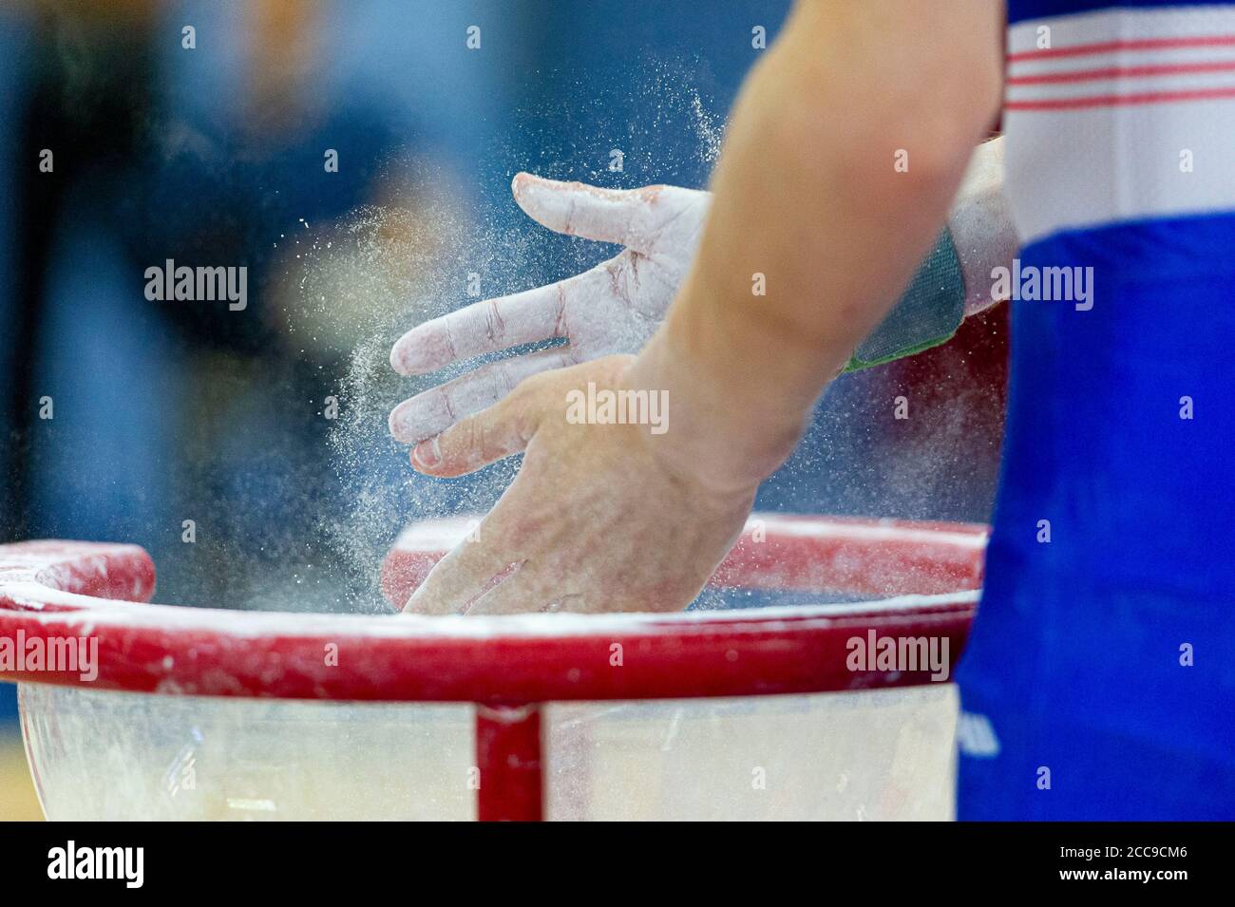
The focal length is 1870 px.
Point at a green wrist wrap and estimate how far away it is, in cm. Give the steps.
Pixel: (919, 311)
Endpoints: (856, 370), (959, 260)
Size in the image = sqrt((959 - 856)^2 + (370 - 260)^2) = 151 px
True size: about 6.0 cm
Depth = focal length * true size / size in the image = 1870 * 6.0 / 151 = 74.3 cm
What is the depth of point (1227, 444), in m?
0.540
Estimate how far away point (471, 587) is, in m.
0.710
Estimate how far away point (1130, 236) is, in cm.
54.4
